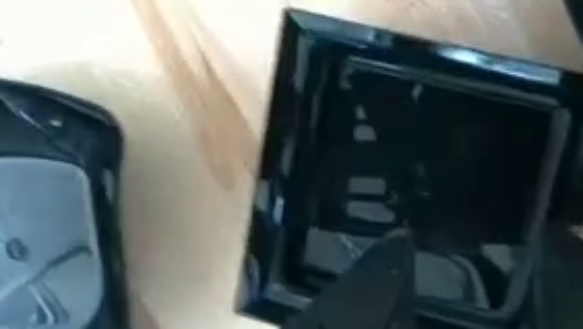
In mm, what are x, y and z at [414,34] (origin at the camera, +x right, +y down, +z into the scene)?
(24, -25, 126)

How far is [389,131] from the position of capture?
121 mm

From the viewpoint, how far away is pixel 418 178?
12.1cm

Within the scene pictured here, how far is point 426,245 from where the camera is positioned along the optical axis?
0.402 ft

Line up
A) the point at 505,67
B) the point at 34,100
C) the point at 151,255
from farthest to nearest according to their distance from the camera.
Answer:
the point at 151,255, the point at 34,100, the point at 505,67

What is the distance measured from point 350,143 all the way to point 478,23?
0.109 ft

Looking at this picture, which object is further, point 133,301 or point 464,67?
point 133,301

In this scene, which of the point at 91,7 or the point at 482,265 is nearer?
the point at 482,265

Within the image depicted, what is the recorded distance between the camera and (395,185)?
12.3cm

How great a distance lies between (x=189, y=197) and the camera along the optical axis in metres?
0.153

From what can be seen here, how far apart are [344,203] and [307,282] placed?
0.018 meters

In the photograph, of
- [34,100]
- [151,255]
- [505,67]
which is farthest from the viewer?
[151,255]

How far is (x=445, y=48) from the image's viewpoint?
0.114 m

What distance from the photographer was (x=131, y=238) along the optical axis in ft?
0.527

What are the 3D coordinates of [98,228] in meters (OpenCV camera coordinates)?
(-0.036, 0.012, 0.136)

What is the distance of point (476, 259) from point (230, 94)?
0.202 feet

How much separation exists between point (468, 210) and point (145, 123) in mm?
74

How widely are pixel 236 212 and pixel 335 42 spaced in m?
0.048

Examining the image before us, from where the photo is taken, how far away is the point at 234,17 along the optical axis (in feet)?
0.459

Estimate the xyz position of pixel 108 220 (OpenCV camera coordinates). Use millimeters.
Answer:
(-34, 11, 136)

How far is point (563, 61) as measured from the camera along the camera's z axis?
0.117 m
